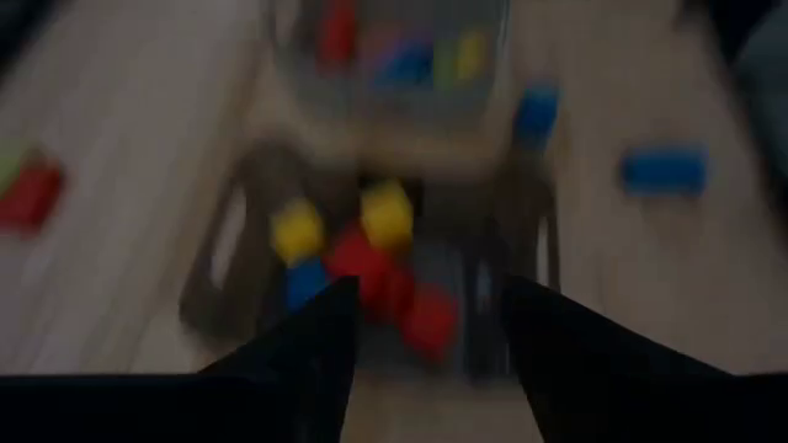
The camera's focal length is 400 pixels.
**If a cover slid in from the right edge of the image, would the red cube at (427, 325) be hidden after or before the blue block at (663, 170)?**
After

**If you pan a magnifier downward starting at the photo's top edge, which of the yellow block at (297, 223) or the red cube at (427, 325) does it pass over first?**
The yellow block

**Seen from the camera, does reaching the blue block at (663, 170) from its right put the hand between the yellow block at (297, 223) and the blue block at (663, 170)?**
No

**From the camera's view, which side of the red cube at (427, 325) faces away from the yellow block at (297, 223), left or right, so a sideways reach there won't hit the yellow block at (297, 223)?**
Right

